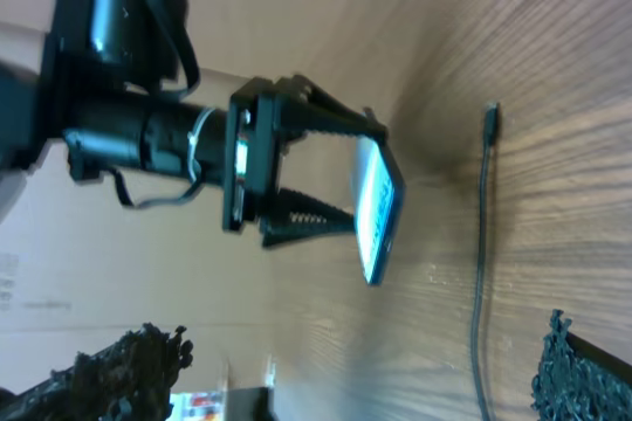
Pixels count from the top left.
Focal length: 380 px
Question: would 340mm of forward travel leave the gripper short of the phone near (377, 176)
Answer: no

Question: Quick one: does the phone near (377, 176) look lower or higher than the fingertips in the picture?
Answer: higher

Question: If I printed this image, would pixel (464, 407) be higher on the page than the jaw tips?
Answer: no

